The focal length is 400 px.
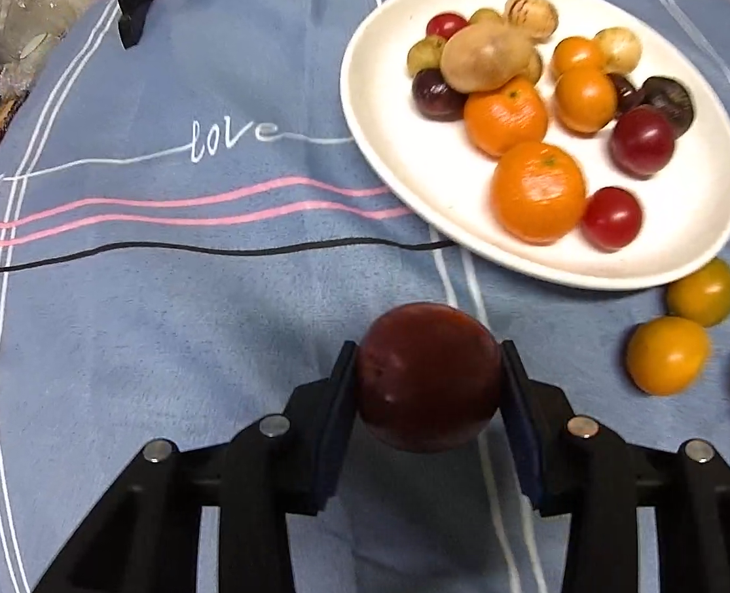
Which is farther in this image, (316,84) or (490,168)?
(316,84)

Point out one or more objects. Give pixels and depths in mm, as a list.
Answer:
- blue cloth (165, 324): 180 mm
- white plate (708, 225): 155 mm
- big red fruit (429, 377): 93 mm

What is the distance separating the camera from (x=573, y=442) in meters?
0.069

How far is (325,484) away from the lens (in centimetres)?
7.4

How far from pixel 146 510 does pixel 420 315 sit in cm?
7.9

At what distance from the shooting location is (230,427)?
0.164 m

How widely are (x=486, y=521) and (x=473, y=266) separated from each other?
0.118 metres

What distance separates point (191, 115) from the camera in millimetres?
224

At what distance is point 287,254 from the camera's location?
0.189 metres

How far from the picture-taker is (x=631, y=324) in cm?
16.7

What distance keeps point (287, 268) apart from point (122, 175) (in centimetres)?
13.5

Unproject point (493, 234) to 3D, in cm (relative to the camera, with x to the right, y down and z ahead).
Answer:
(5.8, -2.8, 17.3)

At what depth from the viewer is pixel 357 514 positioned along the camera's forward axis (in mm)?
150

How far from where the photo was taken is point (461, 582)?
0.136 metres

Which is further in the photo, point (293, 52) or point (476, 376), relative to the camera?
point (293, 52)

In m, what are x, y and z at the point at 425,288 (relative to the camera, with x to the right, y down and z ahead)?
(0.027, -0.004, 0.181)

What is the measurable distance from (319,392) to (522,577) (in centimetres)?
13.1

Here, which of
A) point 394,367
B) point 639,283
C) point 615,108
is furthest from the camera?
point 615,108
